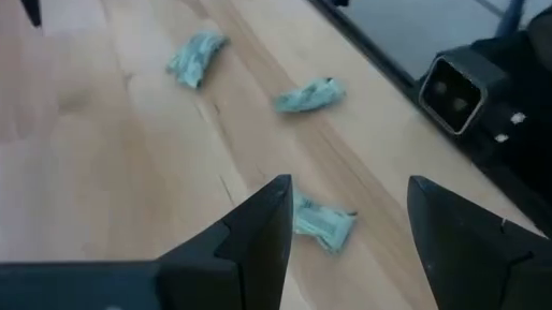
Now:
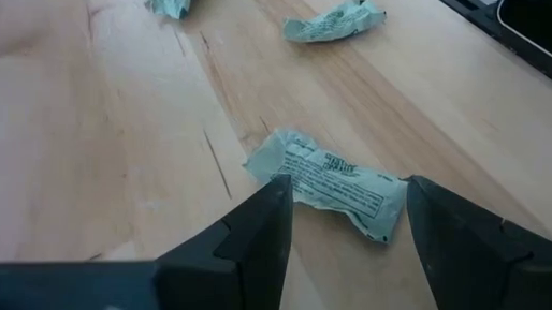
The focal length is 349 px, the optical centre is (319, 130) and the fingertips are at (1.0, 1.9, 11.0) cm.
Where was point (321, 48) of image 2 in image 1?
[300, 116]
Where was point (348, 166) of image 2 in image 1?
[316, 206]
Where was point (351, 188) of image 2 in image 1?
[318, 220]
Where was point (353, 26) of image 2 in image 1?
[323, 100]
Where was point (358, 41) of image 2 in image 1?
[326, 110]
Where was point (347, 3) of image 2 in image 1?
[318, 81]
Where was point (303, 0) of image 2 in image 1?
[287, 74]
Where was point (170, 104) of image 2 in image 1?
[195, 158]
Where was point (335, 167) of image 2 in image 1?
[308, 206]
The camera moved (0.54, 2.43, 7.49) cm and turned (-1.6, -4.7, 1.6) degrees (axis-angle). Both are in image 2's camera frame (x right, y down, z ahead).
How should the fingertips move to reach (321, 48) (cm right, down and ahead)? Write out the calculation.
Match in image 1: (300, 116)
Lens distortion: small
Without the rotation = (300, 116) rotated by (1.6, 4.7, -1.6) degrees = (328, 106)
Shift in y = 106 - 48 = 58 px
Pixels from centre = 106 - 130 = -24 px
Depth = (focal length * move down - pixels from centre * move ahead) / shift = (349 * 2.43 - (-24) * 7.49) / 58 = (848.07 - (-179.76)) / 58 = 1027.83 / 58 = 17.7 cm
Right of the camera = (x - centre x) * depth / focal length = (321 - 319) * 17.7 / 349 = 0.1 cm
Down from the camera = (y - centre y) * depth / focal length = (48 - 130) * 17.7 / 349 = -4.2 cm
Offset = (right, down, depth) - fingertips = (0.1, -4.2, 17.7) - (1.0, 1.9, 11.0) = (-0.9, -6.1, 6.7) cm
Between the fingers? no
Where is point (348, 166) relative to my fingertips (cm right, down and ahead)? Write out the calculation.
Match in image 1: (316, 206)
Lens distortion: small
Without the rotation = (316, 206) rotated by (1.6, 4.7, -1.6) degrees = (347, 196)
Shift in y = 196 - 166 = 30 px
Pixels from centre = 196 - 130 = 66 px
Depth = (focal length * move down - pixels from centre * move ahead) / shift = (349 * 2.43 - 66 * 7.49) / 30 = (848.07 - 494.34) / 30 = 353.73 / 30 = 11.8 cm
Right of the camera = (x - centre x) * depth / focal length = (348 - 319) * 11.8 / 349 = 1.0 cm
Down from the camera = (y - centre y) * depth / focal length = (166 - 130) * 11.8 / 349 = 1.2 cm
Offset = (right, down, depth) - fingertips = (1.0, 1.2, 11.8) - (1.0, 1.9, 11.0) = (0.0, -0.7, 0.8) cm
Between the fingers? maybe
